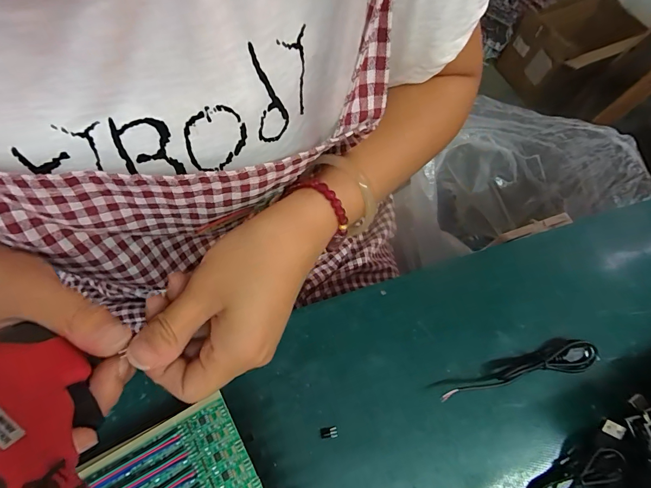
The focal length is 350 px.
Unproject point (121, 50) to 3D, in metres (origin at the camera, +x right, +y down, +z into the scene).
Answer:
(-0.088, -0.083, 0.151)

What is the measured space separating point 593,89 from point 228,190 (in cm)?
141.3

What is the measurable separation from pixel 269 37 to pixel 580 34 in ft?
5.36

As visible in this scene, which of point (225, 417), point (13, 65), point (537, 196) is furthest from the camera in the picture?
point (537, 196)

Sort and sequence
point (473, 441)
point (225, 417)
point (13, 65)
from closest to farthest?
point (13, 65) < point (225, 417) < point (473, 441)

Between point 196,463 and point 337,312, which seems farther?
point 337,312

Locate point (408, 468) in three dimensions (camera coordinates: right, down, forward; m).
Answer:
(0.060, 0.161, 0.252)

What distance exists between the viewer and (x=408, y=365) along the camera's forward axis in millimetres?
280

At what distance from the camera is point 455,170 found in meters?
0.68

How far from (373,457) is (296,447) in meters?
0.06

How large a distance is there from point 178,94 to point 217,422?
7.85 inches

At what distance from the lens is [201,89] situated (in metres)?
0.17

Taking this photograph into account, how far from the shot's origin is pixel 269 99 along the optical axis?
18.1 centimetres

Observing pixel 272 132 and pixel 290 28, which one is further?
pixel 272 132

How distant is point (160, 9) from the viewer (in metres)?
0.14

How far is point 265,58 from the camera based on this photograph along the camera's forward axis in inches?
6.59

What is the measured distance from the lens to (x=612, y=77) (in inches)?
47.20

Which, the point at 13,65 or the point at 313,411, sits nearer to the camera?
the point at 13,65

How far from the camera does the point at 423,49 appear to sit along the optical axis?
248 mm

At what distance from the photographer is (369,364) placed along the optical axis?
277 mm

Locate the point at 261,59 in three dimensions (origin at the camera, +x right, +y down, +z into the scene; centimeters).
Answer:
(-3.1, -8.8, 16.6)

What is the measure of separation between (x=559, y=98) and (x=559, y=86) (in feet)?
0.14

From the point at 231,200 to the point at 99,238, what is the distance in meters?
0.09
